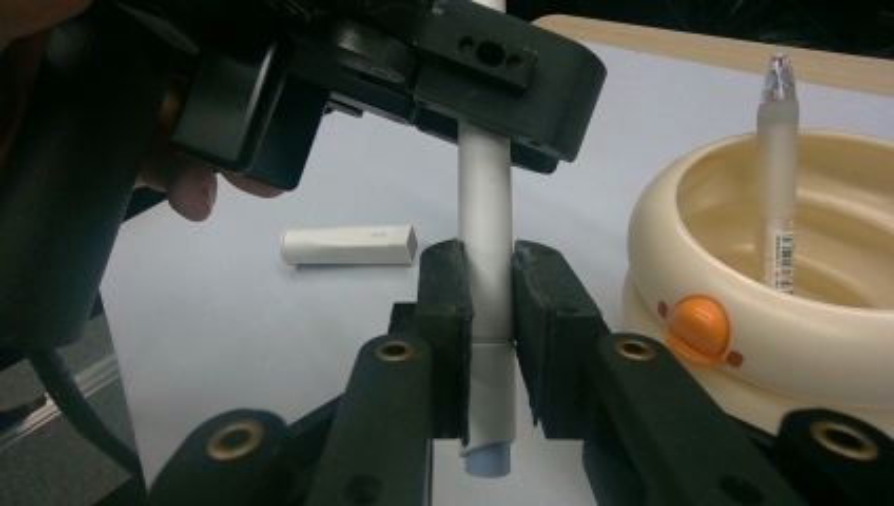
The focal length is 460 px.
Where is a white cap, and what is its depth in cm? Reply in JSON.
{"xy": [348, 245], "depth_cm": 29.1}
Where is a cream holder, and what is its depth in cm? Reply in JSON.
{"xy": [802, 317], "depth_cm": 11.2}
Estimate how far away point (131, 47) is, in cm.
11.1
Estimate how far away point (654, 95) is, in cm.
37.4
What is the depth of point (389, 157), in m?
0.389
